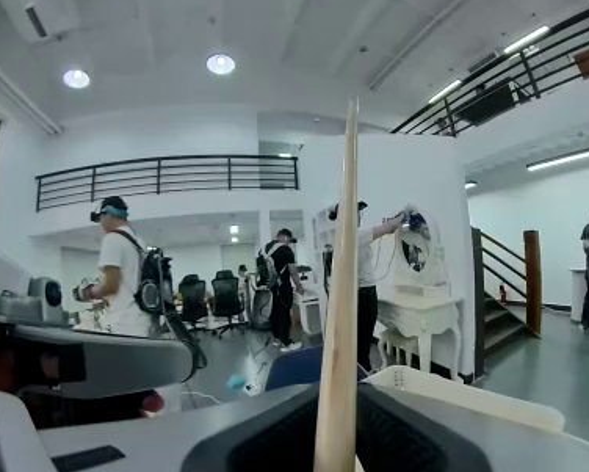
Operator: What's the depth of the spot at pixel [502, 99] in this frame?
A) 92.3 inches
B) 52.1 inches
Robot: A) 92.3 inches
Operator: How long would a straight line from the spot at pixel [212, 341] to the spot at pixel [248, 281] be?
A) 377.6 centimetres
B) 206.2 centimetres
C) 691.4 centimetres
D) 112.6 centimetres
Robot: D) 112.6 centimetres
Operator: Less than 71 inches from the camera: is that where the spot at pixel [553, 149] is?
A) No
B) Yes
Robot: A) No
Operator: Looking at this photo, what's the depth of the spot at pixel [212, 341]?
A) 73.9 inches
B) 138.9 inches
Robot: B) 138.9 inches
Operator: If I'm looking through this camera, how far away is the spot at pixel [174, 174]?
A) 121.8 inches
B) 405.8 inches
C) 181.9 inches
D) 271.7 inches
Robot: C) 181.9 inches
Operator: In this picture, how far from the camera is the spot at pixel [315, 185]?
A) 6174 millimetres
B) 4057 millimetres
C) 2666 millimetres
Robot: B) 4057 millimetres
